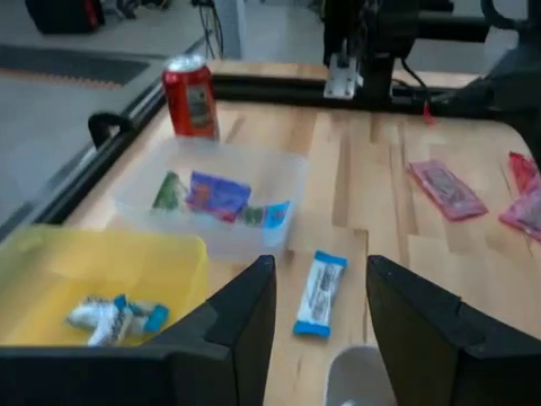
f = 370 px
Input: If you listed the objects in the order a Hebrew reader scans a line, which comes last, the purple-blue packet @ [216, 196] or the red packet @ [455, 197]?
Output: the purple-blue packet
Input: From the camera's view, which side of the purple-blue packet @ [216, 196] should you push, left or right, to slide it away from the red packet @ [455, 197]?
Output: right
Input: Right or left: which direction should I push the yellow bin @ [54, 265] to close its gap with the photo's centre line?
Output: right
